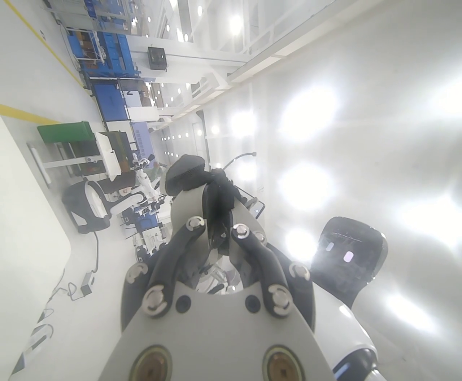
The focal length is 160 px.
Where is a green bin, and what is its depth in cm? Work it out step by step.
Location: (79, 131)
Opposite edges: (65, 123), (66, 141)
Apparent size = sqrt((66 - 65)^2 + (141 - 123)^2) = 18 px
True size: about 22.1 cm
Depth = focal length * true size / apparent size = 160 * 22.1 / 18 = 196.4 cm
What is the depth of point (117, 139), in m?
2.782
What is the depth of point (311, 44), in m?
5.217
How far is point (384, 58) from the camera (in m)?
3.979
